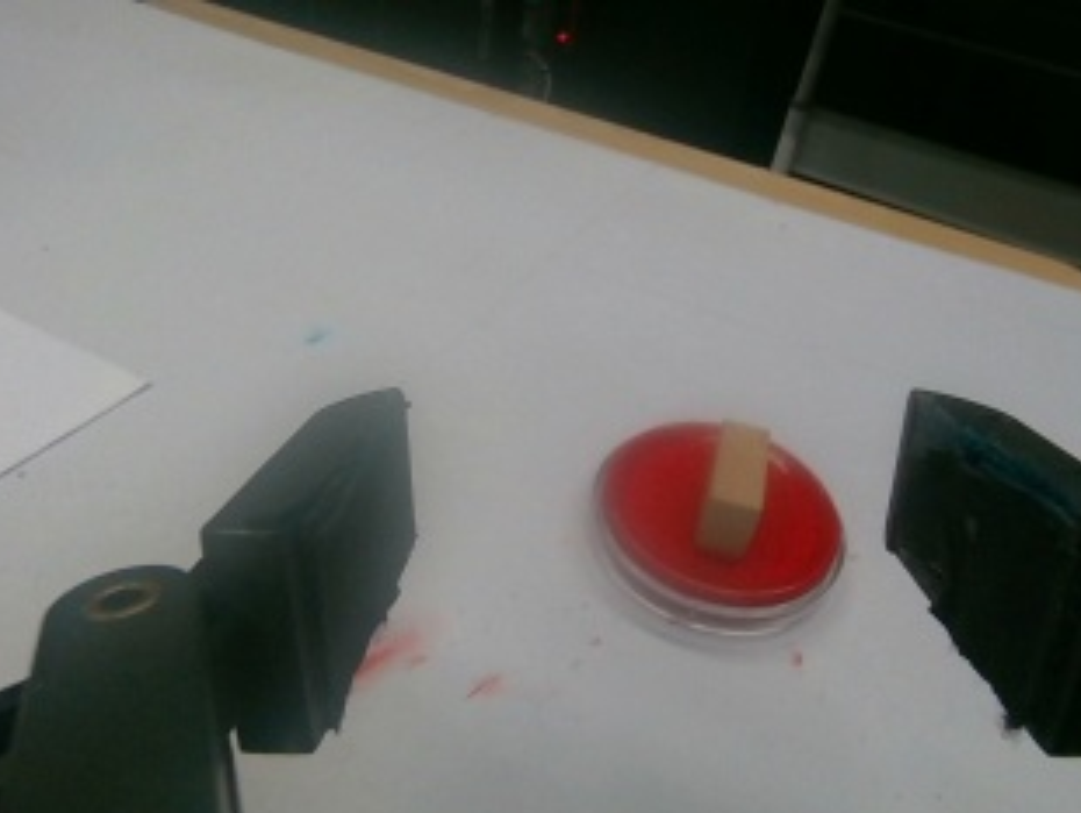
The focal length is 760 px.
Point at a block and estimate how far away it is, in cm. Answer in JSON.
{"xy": [734, 486], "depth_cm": 21.2}
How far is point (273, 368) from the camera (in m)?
0.28
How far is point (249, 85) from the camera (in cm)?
49.7
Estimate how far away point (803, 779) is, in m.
0.19
